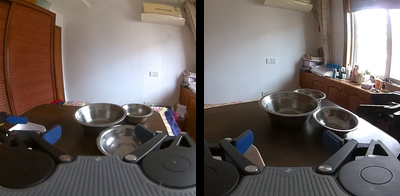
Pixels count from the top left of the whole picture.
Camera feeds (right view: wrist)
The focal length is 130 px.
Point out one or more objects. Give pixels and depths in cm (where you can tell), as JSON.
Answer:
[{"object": "white rectangular dish", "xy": [254, 154]}, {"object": "large bowl", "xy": [289, 109], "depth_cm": 40.5}, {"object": "low wooden cabinet", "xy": [338, 89], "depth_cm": 158.6}, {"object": "smaller bowl", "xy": [335, 119], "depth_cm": 35.3}]

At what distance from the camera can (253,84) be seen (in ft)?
6.53

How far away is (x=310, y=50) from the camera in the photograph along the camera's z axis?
230.4 centimetres

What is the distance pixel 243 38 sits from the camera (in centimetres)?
165.7

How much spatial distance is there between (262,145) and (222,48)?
6.307ft

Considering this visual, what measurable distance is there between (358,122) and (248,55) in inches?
76.87

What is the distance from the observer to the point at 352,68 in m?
1.88

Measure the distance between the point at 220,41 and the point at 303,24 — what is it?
148.8cm

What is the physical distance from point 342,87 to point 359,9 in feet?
4.33

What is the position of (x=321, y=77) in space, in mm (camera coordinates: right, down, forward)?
(301, -313, 1841)

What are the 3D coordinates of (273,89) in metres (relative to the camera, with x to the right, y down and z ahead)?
(-0.513, -0.151, 2.202)

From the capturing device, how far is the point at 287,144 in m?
0.26

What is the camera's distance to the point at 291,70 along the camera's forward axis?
2.25 metres

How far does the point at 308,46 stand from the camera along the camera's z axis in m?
2.26

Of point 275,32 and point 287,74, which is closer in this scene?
point 275,32

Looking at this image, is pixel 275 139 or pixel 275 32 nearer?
pixel 275 139

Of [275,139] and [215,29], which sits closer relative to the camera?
[275,139]

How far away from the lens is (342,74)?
1.76m
